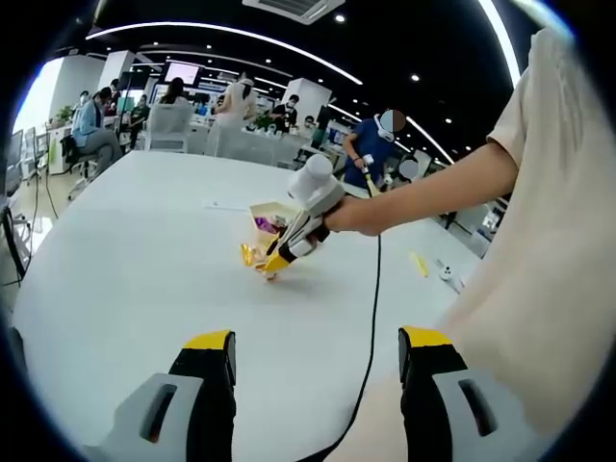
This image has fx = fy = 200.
### What's the depth to the spot at (341,410)?
[A] 8 in
[B] 16 in
[A]

### checking depth order, the spot at (274,130) or the spot at (300,329) nearer the camera?
[A] the spot at (274,130)
[B] the spot at (300,329)
[B]

### Guess how far the spot at (192,93) is from the lens.
[A] 374 in
[B] 179 in
[B]

### how far is the spot at (274,130) from the spot at (300,329) in real life
[A] 124 in
[B] 267 in
[C] 575 in
[A]

### What's the distance to the spot at (429,311) from the camera position?
[A] 39 in
[B] 182 in
[C] 84 in
[D] 18 in
[D]

### Which is at less depth: the spot at (284,208) or the spot at (356,188)?
[A] the spot at (356,188)
[B] the spot at (284,208)
[B]

